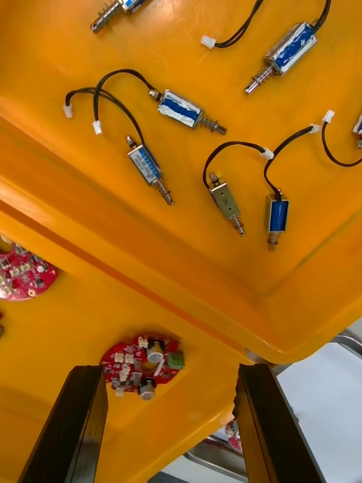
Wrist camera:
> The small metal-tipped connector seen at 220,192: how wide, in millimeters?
approx. 13 mm
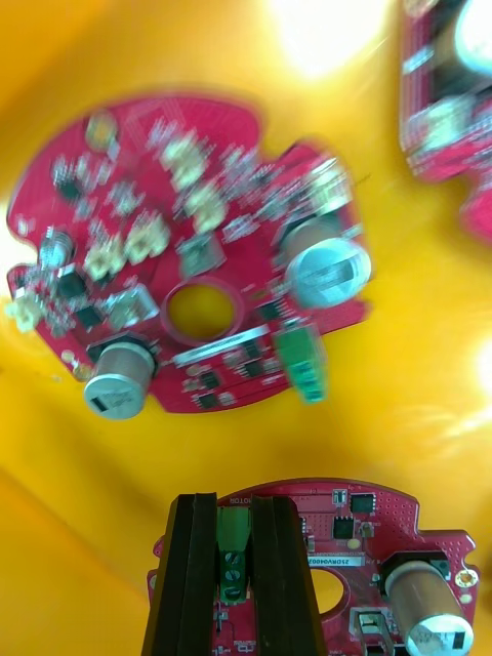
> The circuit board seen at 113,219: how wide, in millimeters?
approx. 77 mm
